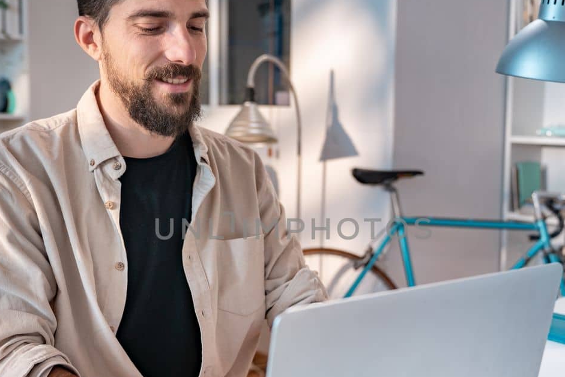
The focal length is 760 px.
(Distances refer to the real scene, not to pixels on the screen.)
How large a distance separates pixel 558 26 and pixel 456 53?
2319mm

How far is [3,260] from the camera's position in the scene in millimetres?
1190

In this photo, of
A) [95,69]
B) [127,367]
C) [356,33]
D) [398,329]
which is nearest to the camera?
[398,329]

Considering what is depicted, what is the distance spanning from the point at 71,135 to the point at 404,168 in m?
2.07

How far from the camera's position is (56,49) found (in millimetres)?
4253

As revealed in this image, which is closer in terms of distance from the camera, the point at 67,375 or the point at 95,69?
the point at 67,375

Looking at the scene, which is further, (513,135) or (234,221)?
(513,135)

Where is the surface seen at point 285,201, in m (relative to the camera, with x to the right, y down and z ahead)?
(0.01, 0.06, 3.70)

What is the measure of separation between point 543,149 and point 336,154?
114 centimetres

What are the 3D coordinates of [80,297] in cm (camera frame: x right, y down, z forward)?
(-35, 19, 130)

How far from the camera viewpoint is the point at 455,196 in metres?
3.49

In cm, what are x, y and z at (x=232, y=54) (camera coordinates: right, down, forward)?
(-27, -72, 413)

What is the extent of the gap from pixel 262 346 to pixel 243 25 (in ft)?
5.51

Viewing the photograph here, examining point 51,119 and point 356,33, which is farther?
point 356,33

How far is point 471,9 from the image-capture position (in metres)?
3.46

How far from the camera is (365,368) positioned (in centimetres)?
67

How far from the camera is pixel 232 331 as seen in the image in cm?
148

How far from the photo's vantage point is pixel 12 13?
12.8 feet

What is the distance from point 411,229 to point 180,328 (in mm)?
2087

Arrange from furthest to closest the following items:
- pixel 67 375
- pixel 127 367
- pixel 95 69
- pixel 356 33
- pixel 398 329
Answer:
1. pixel 95 69
2. pixel 356 33
3. pixel 127 367
4. pixel 67 375
5. pixel 398 329

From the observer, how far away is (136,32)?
142 cm

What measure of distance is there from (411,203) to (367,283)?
407 mm

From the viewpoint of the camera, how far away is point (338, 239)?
11.5 feet
